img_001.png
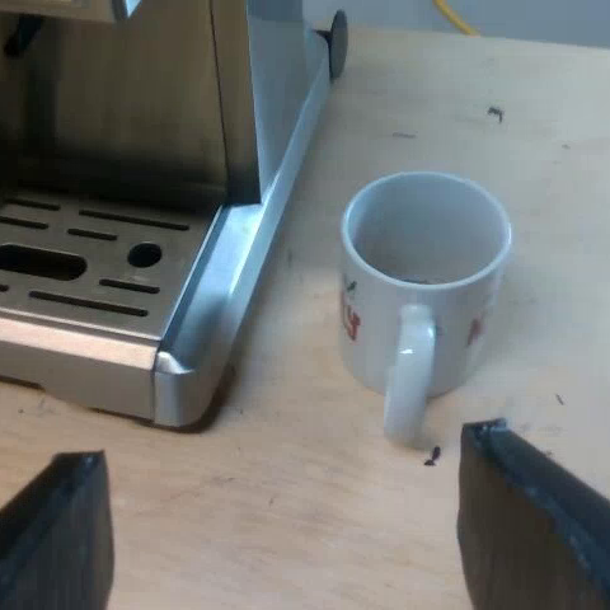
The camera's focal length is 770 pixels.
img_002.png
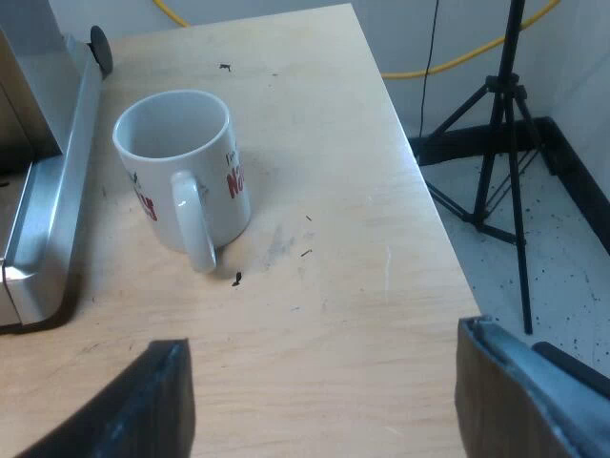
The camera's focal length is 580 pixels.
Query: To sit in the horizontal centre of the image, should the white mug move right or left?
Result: right
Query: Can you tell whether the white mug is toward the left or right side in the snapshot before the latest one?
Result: right
